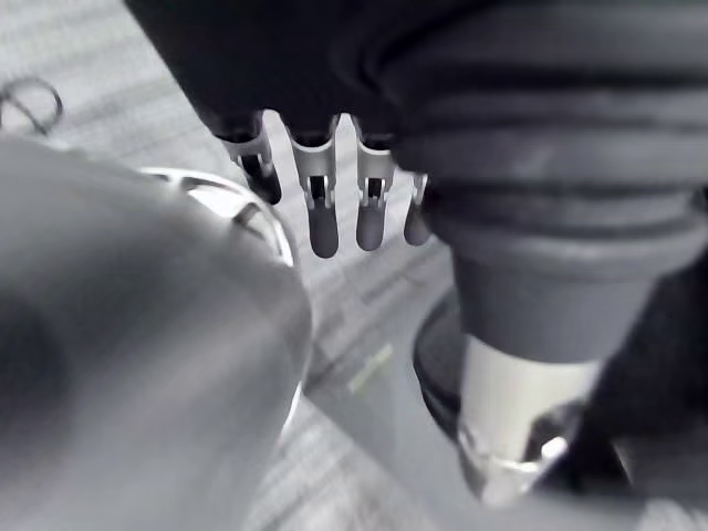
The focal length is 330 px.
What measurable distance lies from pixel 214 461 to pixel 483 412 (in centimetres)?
7.2

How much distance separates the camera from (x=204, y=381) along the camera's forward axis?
0.286ft

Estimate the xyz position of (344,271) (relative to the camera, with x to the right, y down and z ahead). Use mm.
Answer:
(-35, -10, 641)

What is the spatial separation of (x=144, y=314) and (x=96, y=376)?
0.017 meters

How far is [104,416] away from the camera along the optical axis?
0.077 metres

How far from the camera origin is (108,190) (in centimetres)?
9.8

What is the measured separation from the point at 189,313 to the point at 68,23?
2.260ft

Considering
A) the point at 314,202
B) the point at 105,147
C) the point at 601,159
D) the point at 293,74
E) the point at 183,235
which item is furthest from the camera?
the point at 105,147

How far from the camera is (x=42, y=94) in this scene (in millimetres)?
475

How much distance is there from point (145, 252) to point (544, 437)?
0.097 metres

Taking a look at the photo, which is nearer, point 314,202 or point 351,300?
point 314,202

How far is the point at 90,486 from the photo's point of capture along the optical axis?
7.3cm

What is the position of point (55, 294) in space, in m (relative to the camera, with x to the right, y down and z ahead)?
(-0.074, 0.004, 0.080)

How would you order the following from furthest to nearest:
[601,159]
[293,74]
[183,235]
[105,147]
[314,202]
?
[105,147]
[314,202]
[183,235]
[293,74]
[601,159]

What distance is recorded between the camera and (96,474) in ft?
0.242

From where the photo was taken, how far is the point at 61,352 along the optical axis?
7.6cm

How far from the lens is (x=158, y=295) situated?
0.270 feet

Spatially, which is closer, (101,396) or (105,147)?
(101,396)

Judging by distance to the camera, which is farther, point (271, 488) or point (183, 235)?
point (271, 488)

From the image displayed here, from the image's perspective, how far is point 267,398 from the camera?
0.362 ft

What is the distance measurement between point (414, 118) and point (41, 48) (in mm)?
713

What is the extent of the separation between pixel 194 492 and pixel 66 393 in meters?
0.039

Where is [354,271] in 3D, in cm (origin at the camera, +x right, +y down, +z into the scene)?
(-1.5, -1.0, 64.0)
